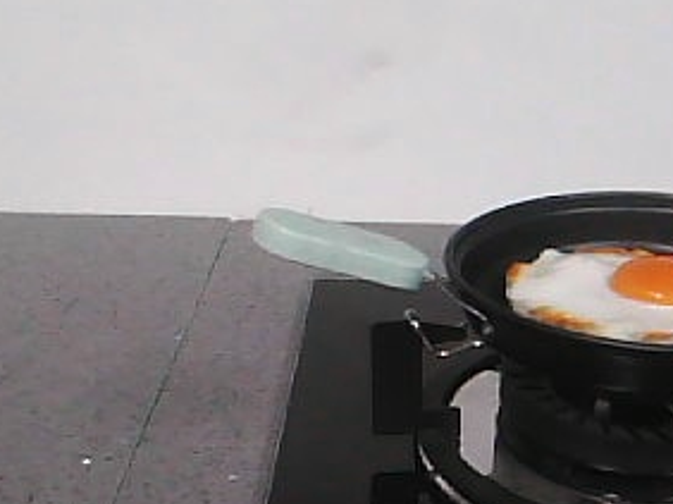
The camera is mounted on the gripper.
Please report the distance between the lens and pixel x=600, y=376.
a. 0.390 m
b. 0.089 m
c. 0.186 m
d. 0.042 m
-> a.
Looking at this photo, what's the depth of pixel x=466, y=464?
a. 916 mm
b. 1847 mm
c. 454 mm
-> c.
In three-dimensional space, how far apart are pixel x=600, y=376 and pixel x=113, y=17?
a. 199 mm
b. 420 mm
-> b.
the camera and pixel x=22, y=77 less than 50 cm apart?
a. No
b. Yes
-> a.
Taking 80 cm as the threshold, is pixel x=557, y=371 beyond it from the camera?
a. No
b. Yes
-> a.
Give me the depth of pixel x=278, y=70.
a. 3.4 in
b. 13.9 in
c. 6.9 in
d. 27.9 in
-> d.
